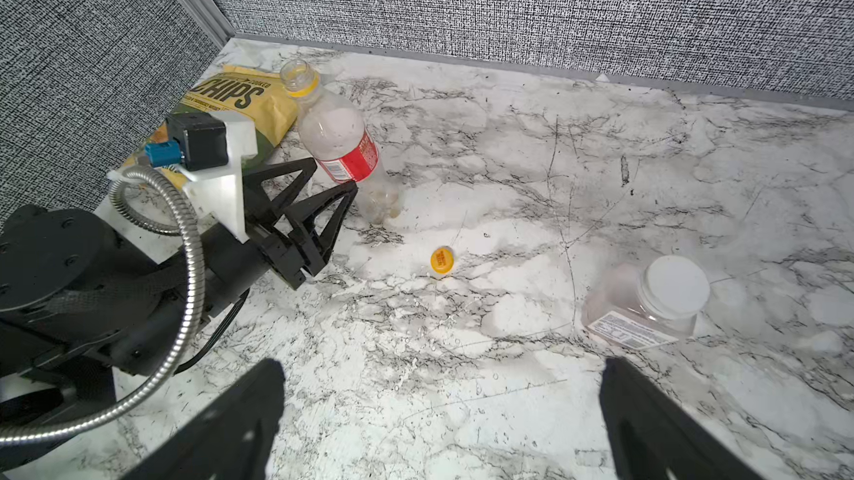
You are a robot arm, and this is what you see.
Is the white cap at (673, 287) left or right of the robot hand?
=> Right.
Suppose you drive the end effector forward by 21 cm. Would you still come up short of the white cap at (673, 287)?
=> No.
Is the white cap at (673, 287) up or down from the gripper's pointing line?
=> Down.
